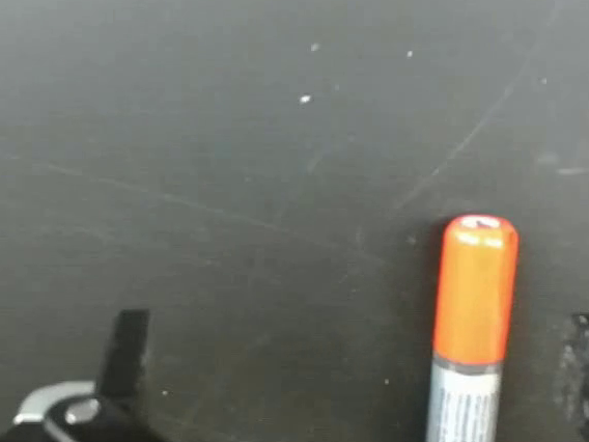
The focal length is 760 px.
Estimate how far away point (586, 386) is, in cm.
14.9
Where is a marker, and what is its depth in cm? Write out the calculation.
Position in the image: (469, 369)
Edge pixels: (432, 357), (502, 365)
Span in pixels = √((502 − 432)² + (365 − 357)²) = 70 px
True span ≈ 1.7 cm
Depth = focal length × true span / span in pixels = 760 × 1.7 / 70 = 18.5 cm
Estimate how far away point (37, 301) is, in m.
0.223
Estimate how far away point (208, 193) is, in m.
0.209
